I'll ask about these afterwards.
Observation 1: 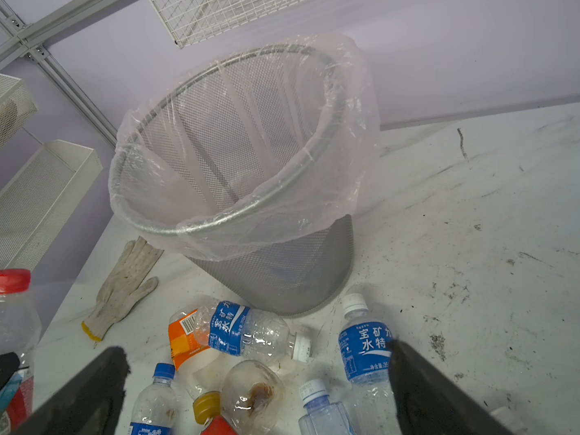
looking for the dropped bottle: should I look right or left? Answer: Left
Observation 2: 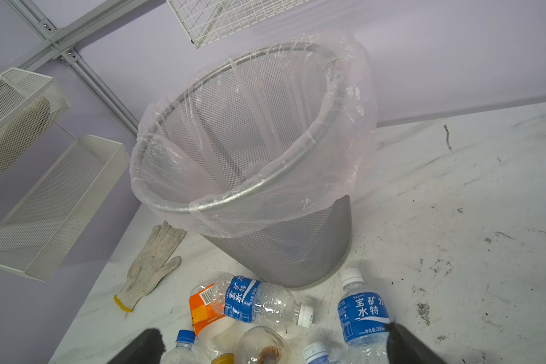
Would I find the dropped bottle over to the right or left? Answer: Right
